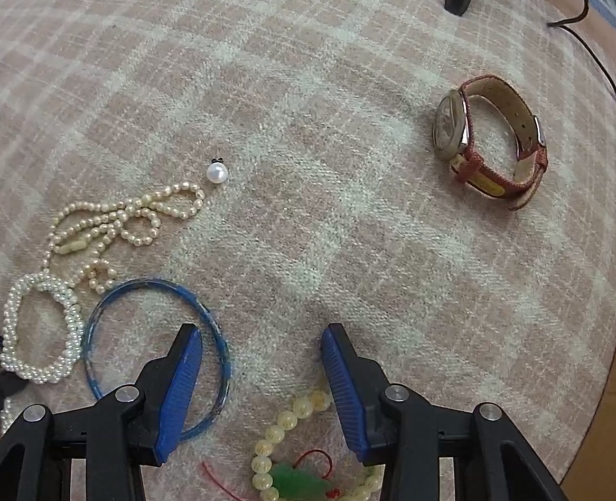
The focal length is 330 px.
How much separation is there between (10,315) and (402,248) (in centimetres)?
19.5

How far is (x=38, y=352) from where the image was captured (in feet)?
0.371

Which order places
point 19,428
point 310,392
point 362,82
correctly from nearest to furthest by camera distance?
1. point 19,428
2. point 310,392
3. point 362,82

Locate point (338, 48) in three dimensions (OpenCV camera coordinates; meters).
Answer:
(0.019, -0.100, 0.140)

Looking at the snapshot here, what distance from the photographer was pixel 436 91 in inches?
5.43

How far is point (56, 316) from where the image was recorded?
0.116 metres

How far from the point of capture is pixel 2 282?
0.117m

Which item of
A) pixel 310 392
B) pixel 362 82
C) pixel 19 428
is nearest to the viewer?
pixel 19 428

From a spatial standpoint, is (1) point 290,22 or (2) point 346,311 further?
(1) point 290,22

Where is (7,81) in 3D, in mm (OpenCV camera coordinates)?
(-213, -127, 134)

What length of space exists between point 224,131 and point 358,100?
0.203 feet

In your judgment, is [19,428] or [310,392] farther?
[310,392]

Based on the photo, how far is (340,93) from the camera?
0.445 feet

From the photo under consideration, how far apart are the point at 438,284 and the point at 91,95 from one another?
195 millimetres

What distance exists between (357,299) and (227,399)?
6.4cm

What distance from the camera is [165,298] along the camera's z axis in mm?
119

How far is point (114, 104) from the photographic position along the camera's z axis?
0.435ft

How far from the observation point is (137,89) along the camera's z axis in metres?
0.134

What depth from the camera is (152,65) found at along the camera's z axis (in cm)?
13.6

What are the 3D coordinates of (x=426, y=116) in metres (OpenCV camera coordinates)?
(0.057, -0.062, 0.136)

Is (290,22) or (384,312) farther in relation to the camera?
(290,22)

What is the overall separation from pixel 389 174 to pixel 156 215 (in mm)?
98

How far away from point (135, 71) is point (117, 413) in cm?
16.1
